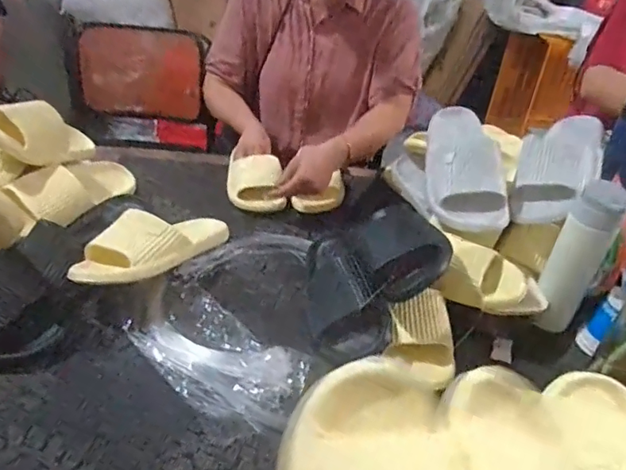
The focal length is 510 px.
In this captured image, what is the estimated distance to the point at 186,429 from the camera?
0.571 meters

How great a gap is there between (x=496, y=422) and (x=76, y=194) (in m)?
0.694

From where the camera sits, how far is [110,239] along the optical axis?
2.430 ft

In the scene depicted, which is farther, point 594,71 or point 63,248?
point 594,71

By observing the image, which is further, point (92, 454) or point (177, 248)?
point (177, 248)

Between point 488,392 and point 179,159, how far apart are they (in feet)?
2.736

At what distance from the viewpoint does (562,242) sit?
0.714 m

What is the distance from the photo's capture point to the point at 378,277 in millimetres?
662

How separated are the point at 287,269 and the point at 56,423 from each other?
38.6 cm

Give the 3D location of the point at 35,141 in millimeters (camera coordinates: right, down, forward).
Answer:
(-420, -141, 777)

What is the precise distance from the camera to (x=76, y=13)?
230.5cm

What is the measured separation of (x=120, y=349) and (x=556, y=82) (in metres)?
2.362

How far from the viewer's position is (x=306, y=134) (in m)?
1.167

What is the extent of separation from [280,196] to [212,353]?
0.361 meters

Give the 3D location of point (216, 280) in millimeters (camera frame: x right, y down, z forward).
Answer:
(-148, 70, 788)

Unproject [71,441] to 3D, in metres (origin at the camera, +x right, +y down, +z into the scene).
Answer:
(-0.258, 0.221, 0.550)

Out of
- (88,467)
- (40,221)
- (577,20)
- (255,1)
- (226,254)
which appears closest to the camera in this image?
(88,467)

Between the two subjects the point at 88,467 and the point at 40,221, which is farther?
the point at 40,221

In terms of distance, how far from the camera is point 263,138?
1.047 meters

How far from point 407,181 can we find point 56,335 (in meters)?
0.621

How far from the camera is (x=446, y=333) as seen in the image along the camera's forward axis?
663mm

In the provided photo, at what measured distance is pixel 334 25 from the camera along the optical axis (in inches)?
42.79

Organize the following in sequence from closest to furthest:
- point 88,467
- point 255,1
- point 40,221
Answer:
point 88,467 → point 40,221 → point 255,1
